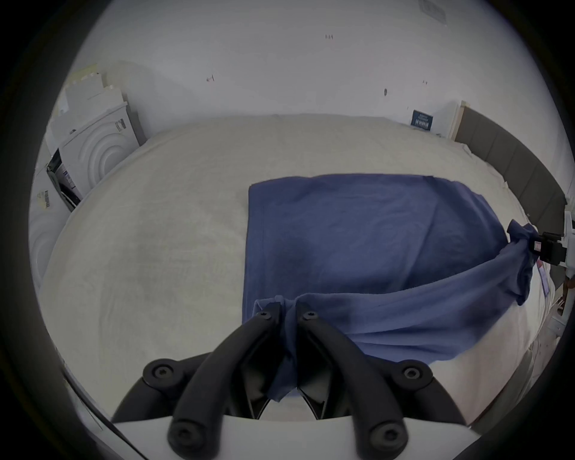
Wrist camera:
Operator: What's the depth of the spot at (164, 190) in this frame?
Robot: Seen from the camera, the spot at (164, 190) lies at a depth of 32cm.
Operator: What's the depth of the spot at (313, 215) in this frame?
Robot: Seen from the camera, the spot at (313, 215) lies at a depth of 25cm.
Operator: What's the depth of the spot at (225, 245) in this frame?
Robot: Seen from the camera, the spot at (225, 245) lies at a depth of 22cm.
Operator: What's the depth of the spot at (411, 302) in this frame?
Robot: Seen from the camera, the spot at (411, 302) lies at a depth of 12cm.
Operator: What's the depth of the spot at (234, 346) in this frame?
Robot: Seen from the camera, the spot at (234, 346) lies at a depth of 6cm.
